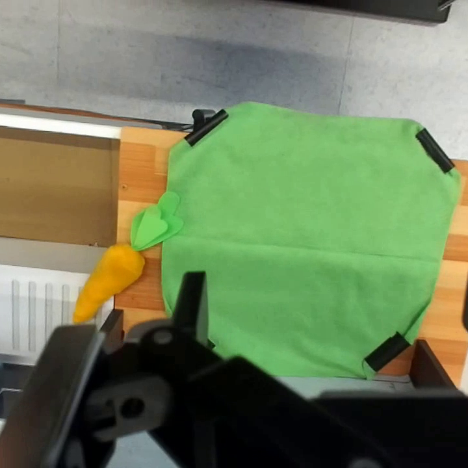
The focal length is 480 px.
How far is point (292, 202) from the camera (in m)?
0.50
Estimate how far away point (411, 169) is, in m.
0.48
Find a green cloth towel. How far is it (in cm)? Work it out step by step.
Position in the image: (317, 194)
Endpoints: (292, 375), (321, 116)
Size in pixels = sqrt((321 - 292)^2 + (375 - 116)^2) = 261 px
Real size: about 28.8 cm
Depth = focal length * real size / size in pixels = 480 * 28.8 / 261 = 53.0 cm
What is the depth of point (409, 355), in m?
0.54
